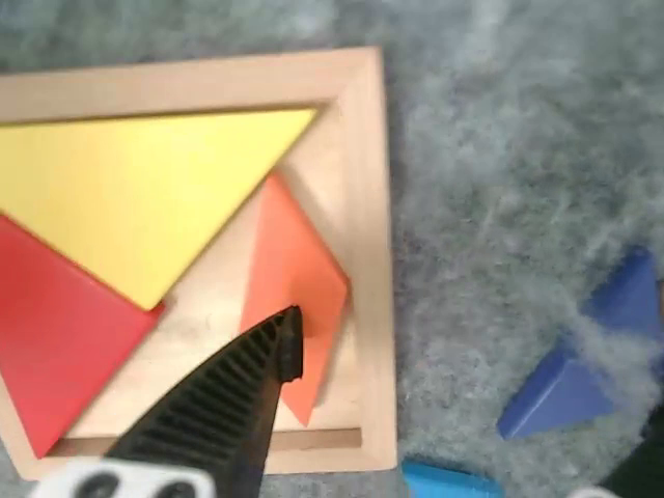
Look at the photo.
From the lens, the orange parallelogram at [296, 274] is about 12.7 cm away.
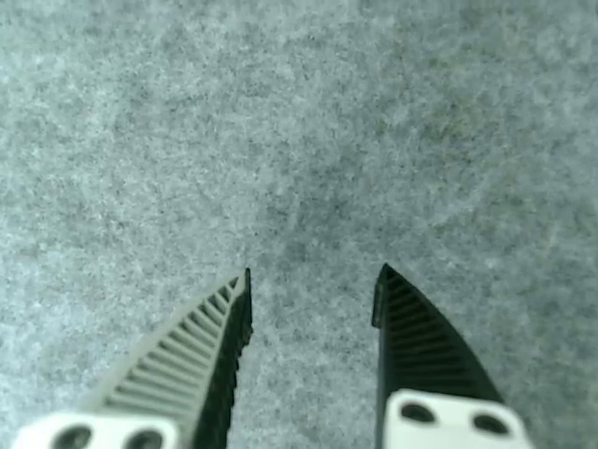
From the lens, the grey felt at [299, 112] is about 12.1 cm away.
